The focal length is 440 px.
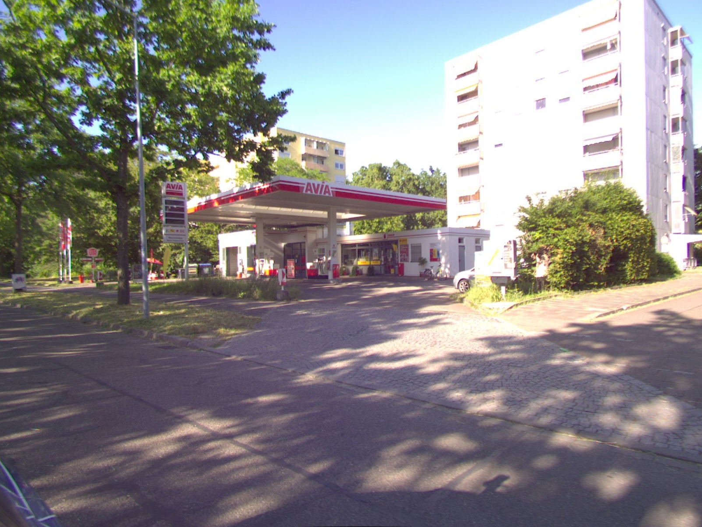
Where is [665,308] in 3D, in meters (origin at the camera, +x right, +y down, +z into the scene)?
(8.34, 1.14, 11.47)

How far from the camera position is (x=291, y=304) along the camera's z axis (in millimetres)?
15834

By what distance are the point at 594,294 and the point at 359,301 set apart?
7.95 m

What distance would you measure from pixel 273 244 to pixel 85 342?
31.1 m

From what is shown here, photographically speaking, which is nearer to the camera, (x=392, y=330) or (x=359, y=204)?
(x=392, y=330)

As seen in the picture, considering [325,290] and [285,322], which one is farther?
[325,290]

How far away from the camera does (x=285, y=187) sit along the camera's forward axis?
2100 centimetres

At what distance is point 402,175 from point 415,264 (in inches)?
1218

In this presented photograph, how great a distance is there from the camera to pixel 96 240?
144ft

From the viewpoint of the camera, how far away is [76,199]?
26.8m

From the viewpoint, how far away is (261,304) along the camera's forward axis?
16.5m

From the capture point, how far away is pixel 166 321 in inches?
462

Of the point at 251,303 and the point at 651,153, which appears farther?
the point at 651,153

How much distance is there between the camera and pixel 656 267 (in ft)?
68.3

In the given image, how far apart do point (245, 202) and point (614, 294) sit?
1904cm

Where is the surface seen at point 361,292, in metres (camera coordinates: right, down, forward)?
(0.47, 1.28, 20.03)

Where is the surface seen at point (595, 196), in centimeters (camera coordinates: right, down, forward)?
(988, -262, 1749)

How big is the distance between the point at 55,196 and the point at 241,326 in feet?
64.7

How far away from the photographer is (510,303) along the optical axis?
39.5 ft

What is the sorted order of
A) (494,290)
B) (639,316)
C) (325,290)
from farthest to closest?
(325,290) > (494,290) > (639,316)

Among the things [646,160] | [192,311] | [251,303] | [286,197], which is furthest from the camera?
[646,160]

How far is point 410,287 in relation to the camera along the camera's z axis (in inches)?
855

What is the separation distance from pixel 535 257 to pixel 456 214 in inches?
1404
